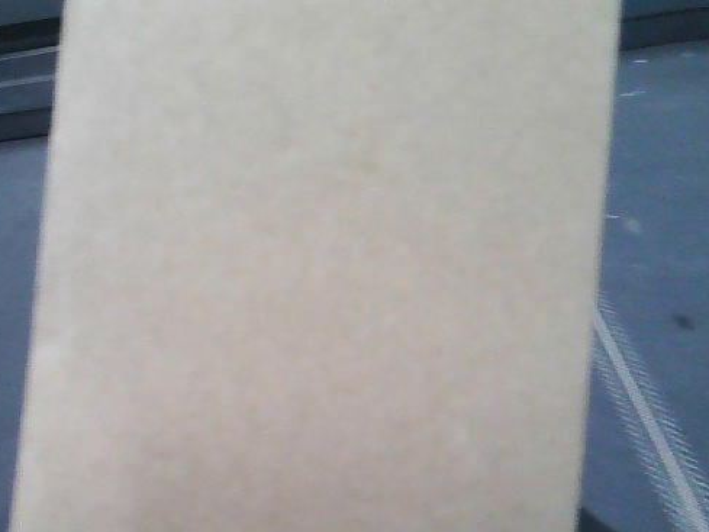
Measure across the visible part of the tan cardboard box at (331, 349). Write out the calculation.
Actual size ≈ 5.7 cm
Endpoints: (31, 323), (588, 372)
Size in pixels = √((588 − 31)² + (372 − 323)²) = 559 px
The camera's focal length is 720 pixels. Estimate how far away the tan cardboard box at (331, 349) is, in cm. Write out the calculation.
Distance = focal length × actual size / size in pixels = 720 × 5.7 / 559 = 7.3 cm
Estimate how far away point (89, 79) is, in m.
0.076
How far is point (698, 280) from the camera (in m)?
0.554
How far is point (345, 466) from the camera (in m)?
0.073
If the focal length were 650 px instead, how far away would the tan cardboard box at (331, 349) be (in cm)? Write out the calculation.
Distance = focal length × actual size / size in pixels = 650 × 5.7 / 559 = 6.6 cm
